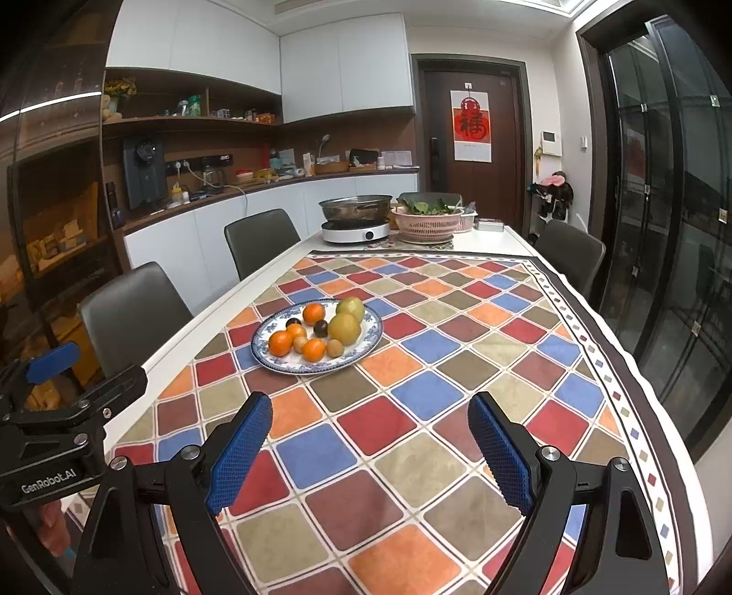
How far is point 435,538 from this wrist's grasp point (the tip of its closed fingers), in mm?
164

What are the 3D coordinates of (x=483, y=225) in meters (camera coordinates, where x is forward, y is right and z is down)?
(1.058, 0.466, -0.370)

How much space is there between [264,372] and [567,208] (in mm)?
2286

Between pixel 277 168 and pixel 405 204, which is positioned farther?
pixel 277 168

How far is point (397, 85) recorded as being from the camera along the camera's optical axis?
1484mm

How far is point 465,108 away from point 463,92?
0.162 meters

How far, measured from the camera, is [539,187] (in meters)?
1.758

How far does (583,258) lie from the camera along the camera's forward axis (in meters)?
0.614

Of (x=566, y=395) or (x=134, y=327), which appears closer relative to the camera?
(x=566, y=395)

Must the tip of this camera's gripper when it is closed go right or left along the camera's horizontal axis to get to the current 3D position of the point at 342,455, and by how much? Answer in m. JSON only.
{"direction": "left", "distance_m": 0.030}

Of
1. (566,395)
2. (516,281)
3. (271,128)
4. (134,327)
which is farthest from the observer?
(271,128)

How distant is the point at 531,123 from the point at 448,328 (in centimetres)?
228.7

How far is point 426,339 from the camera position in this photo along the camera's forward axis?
43.2 cm

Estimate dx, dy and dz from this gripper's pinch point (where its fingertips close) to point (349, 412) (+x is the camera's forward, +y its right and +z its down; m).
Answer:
(0.185, -0.026, 0.076)

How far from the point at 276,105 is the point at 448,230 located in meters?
1.949

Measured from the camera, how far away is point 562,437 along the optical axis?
0.242 m

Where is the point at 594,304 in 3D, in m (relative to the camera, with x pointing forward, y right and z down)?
(1.531, 1.574, -0.078)

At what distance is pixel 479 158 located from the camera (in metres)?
2.035

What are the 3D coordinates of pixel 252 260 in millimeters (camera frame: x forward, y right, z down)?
(979, -444, -206)

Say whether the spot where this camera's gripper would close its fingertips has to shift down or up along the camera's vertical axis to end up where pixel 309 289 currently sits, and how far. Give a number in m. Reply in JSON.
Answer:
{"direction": "up", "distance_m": 0.098}

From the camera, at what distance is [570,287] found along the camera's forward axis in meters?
0.562

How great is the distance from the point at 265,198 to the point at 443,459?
1701mm

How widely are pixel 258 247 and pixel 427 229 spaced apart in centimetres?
63.7

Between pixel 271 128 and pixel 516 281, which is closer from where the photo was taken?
pixel 516 281

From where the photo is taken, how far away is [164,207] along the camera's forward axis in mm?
1151

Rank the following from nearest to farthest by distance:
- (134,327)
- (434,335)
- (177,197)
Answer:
(434,335)
(134,327)
(177,197)

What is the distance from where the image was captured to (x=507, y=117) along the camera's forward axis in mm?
1779
